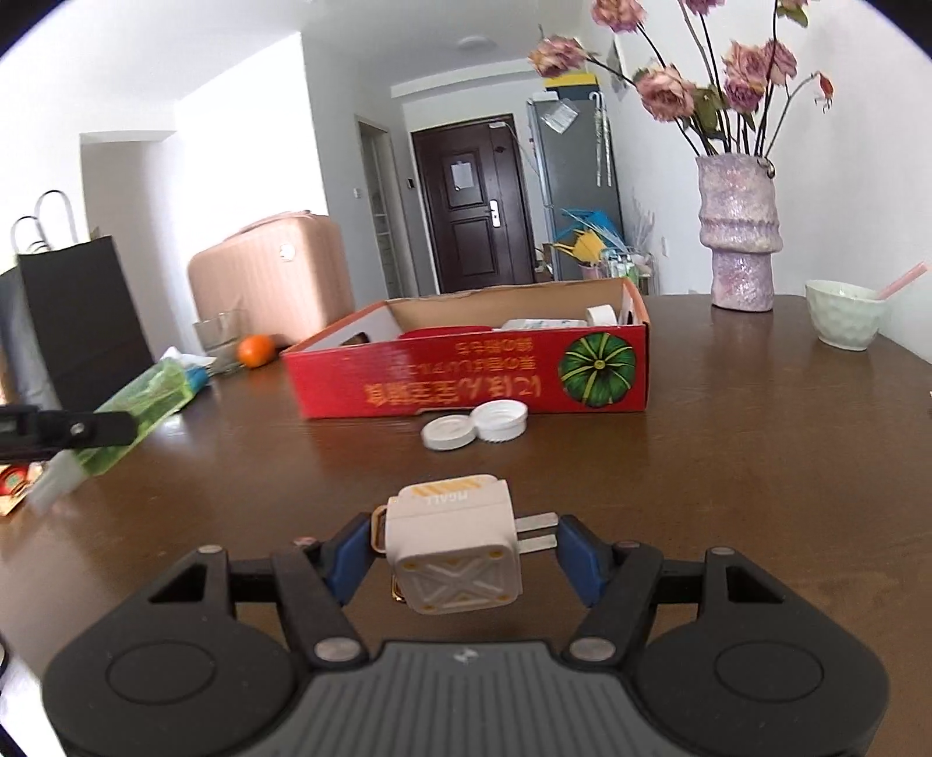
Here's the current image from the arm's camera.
less depth (the white plug adapter at (451, 552) vs the box at (466, 384)) - The white plug adapter
the green bottle at (145, 407) compared to the lids at (480, 421), nearer - The green bottle
the white plug adapter at (451, 552) width, estimated - 0.038 metres
measured distance the box at (466, 384) to the lids at (480, 421) - 0.044 metres
